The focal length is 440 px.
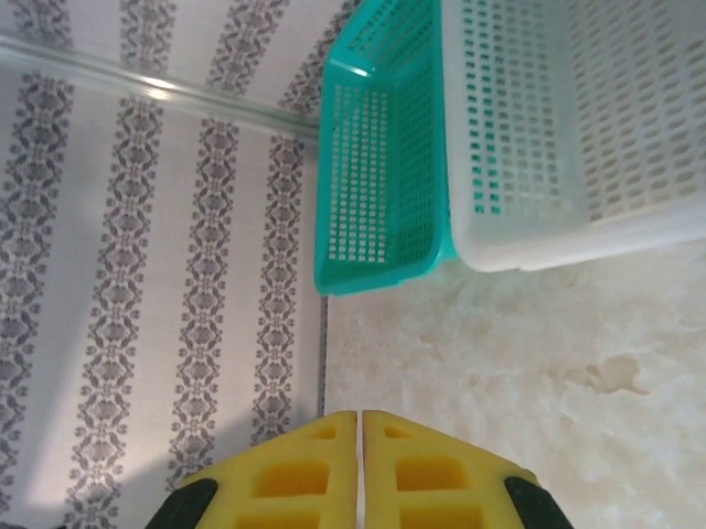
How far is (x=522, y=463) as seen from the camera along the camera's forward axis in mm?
378

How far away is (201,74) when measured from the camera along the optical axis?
0.74m

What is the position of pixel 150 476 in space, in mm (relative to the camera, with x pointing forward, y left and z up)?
(679, 320, -328)

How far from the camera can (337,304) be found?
745 mm

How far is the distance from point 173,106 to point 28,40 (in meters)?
0.22

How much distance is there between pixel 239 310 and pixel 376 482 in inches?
29.53

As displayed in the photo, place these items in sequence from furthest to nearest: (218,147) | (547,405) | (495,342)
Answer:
(218,147)
(495,342)
(547,405)

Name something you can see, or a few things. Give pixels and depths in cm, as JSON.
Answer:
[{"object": "beige table", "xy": [530, 375], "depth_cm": 38.0}, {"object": "white basket", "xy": [573, 132], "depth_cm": 35.6}]

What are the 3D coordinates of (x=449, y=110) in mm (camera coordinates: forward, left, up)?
(349, -78, 128)

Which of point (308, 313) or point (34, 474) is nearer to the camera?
point (34, 474)

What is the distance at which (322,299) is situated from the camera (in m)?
0.86

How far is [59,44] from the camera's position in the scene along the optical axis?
668 millimetres

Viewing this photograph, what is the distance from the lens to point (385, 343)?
59.5 cm

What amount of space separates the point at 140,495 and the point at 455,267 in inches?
23.54

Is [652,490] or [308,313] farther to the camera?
[308,313]

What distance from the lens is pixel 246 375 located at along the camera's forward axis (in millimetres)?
772

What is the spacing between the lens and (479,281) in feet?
1.47
